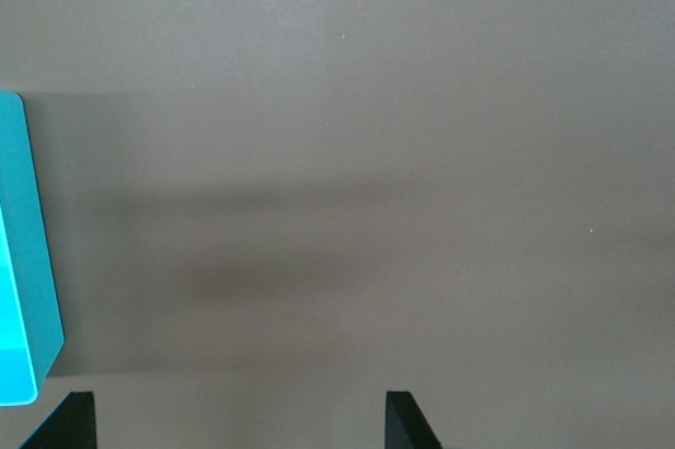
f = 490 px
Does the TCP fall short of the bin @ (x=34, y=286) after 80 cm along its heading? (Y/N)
N

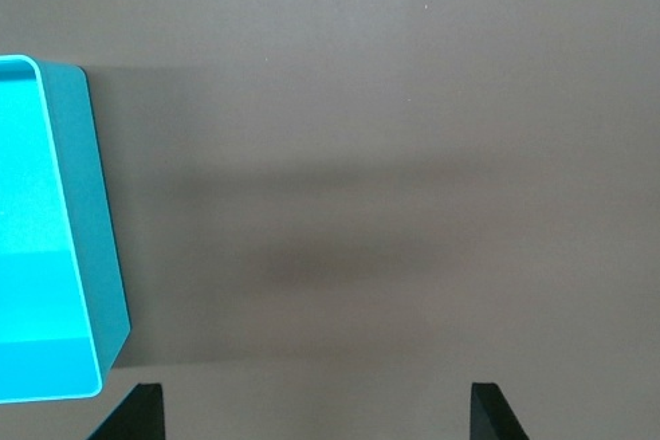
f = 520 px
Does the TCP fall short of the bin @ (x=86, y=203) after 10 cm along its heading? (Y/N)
Y

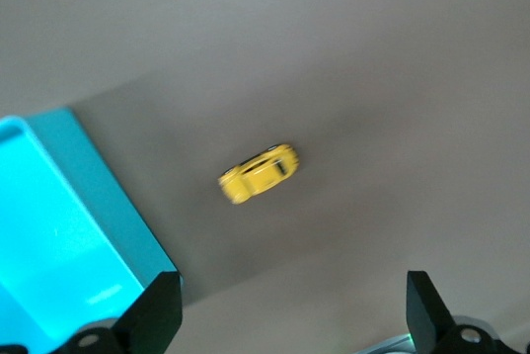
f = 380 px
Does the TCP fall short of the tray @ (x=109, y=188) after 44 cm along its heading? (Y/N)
N

